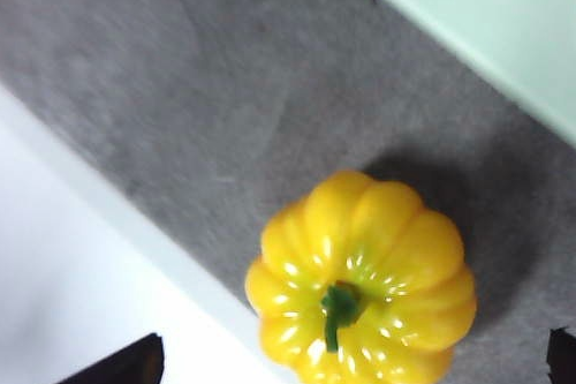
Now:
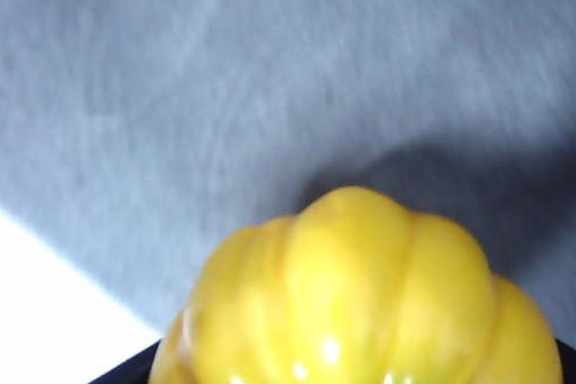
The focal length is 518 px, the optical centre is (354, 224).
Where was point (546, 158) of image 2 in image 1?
[473, 174]
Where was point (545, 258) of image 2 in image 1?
[485, 238]
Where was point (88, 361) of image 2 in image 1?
[214, 333]
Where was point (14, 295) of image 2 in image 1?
[173, 290]
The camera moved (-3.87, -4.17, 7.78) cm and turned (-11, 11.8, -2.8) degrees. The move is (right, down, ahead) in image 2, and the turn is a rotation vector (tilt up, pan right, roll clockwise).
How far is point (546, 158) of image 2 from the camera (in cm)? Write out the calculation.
Match in image 1: (473, 174)
Lens distortion: small
Corrected for the turn = (473, 174) rotated by (11, -11.8, 2.8) degrees = (371, 76)
Shift in x = 371 - 546 = -175 px
Pixels from centre = 371 - 354 = 17 px
Depth = (focal length * move right - pixels from centre * move ahead) / shift = (518 * (-3.87) - 17 * 7.78) / (-175) = (-2004.66 - 132.26) / (-175) = -2136.92 / (-175) = 12.2 cm
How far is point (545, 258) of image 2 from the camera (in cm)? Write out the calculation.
Match in image 1: (485, 238)
Lens distortion: small
Corrected for the turn = (485, 238) rotated by (11, -11.8, 2.8) degrees = (378, 142)
Shift in x = 378 - 545 = -167 px
Pixels from centre = 378 - 354 = 24 px
Depth = (focal length * move right - pixels from centre * move ahead) / shift = (518 * (-3.87) - 24 * 7.78) / (-167) = (-2004.66 - 186.72) / (-167) = -2191.38 / (-167) = 13.1 cm
